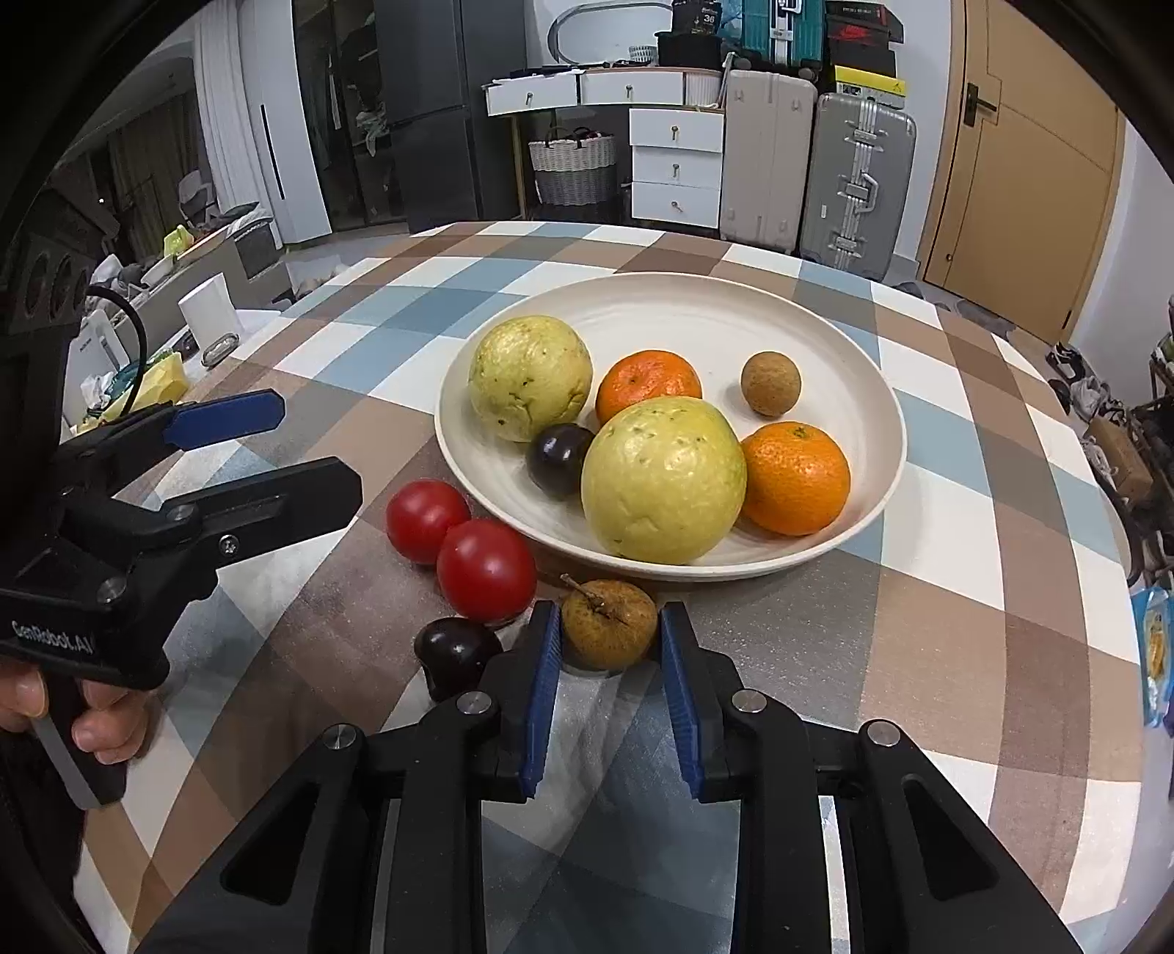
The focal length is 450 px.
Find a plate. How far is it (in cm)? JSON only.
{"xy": [715, 323], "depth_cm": 23.4}
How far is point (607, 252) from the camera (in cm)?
33.6
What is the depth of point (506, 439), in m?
0.171
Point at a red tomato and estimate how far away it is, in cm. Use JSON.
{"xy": [486, 574], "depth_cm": 11.8}
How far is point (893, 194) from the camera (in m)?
0.981
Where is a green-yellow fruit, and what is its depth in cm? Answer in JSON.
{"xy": [666, 465], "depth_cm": 11.2}
